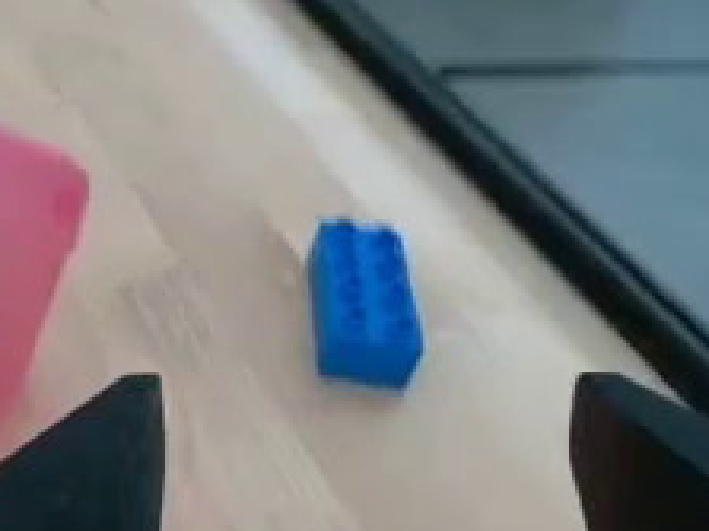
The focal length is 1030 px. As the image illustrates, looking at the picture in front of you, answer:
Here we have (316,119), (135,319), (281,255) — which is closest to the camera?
(135,319)

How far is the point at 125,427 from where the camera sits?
0.290 ft

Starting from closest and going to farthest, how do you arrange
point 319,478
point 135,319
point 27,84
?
point 319,478
point 135,319
point 27,84

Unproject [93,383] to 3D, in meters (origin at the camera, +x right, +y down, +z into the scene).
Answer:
(-0.080, 0.036, 0.311)

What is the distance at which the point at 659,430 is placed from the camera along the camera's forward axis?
0.091 m

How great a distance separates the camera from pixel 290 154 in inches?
17.61

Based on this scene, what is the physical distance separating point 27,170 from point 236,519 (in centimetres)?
11.5

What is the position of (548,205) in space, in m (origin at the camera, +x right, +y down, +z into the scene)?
(0.081, -0.026, 0.446)

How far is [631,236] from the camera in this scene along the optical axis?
2.256m

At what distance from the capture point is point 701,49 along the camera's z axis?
3334 mm

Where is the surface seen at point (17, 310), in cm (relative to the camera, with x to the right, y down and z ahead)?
(-8.5, 1.1, 25.4)

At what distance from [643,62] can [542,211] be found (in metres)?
2.812

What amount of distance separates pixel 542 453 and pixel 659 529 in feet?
0.872

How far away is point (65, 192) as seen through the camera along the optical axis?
28.0 cm

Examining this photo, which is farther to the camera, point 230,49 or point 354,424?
point 230,49

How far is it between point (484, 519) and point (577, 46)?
2.864 metres

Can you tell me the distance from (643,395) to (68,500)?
0.056 metres

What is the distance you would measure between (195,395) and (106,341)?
0.113 feet

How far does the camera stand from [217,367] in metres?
0.333

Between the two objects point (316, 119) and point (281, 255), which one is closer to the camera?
point (281, 255)

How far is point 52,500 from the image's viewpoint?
0.240 feet

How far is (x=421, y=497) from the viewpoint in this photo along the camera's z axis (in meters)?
0.318

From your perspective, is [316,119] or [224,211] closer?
[224,211]
